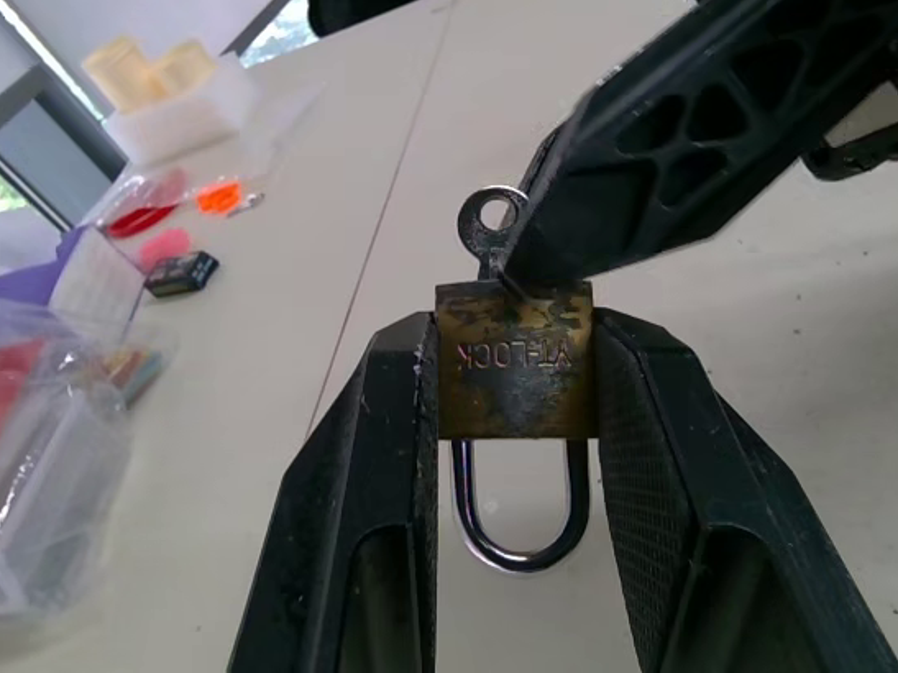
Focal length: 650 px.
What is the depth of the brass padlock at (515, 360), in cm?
9.6
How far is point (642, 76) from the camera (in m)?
0.084
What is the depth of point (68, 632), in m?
0.249
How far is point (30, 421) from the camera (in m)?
0.320
